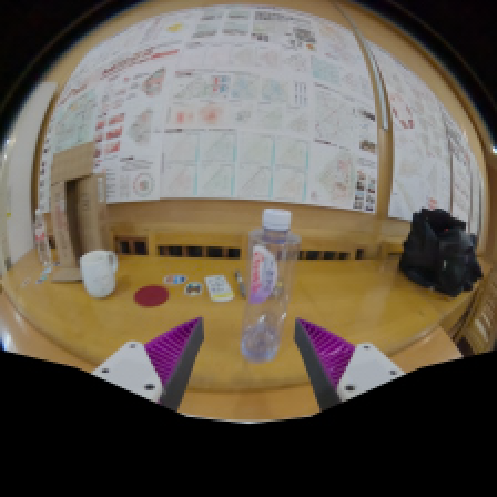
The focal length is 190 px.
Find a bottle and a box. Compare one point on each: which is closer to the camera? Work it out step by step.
Bottle: at (274, 251), depth: about 20.5 cm
Box: at (85, 234), depth: about 46.0 cm
Depths: 20.5 < 46.0
Closer to the camera: bottle
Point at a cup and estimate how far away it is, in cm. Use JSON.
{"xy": [98, 267], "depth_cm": 33.4}
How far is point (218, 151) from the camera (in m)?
0.566
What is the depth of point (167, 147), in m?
0.540
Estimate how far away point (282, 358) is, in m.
0.283
